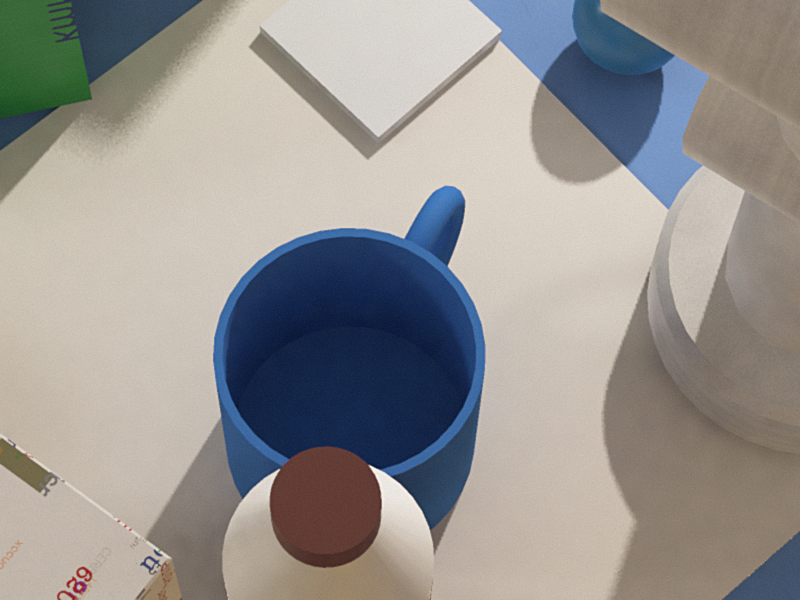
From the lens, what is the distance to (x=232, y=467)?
84.7 cm

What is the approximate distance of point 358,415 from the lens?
0.871m

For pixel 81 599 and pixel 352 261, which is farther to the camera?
pixel 352 261

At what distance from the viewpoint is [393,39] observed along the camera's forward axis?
92.4cm

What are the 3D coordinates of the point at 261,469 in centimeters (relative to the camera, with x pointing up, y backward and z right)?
(-5.4, -79.9, -4.4)

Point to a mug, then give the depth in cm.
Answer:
[357, 356], 87.9 cm

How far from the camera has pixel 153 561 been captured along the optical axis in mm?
641

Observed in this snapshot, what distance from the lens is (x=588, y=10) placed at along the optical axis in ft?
2.953

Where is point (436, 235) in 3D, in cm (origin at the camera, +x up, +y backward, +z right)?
(2.1, -82.4, 1.2)

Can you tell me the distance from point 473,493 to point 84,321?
0.150 meters

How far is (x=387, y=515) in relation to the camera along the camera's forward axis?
27.61 inches

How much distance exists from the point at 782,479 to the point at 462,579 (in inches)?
4.57

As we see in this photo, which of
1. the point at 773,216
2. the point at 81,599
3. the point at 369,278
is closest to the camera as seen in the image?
the point at 81,599

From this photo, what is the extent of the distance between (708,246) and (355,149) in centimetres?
13.6

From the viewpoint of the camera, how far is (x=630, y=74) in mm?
912

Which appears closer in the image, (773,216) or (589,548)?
(773,216)

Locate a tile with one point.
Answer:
(380, 51)

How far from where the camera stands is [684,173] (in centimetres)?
91.4

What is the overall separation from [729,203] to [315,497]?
25.3 cm
